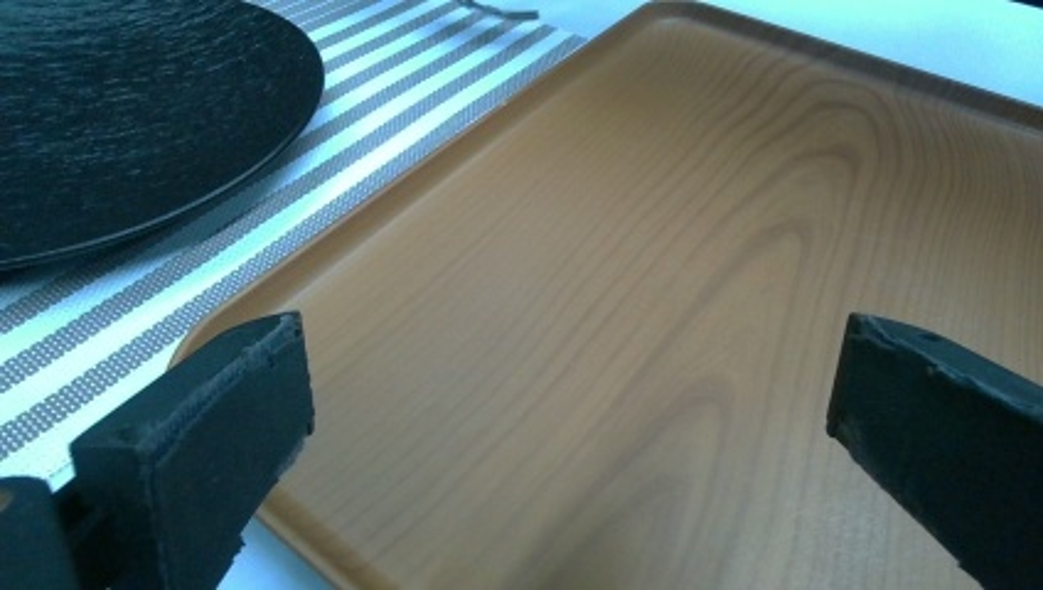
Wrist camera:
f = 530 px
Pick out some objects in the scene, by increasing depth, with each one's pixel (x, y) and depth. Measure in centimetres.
1. striped placemat: [79, 338], 17.4 cm
2. brown wooden tray: [594, 338], 18.3 cm
3. black round plate: [121, 119], 23.9 cm

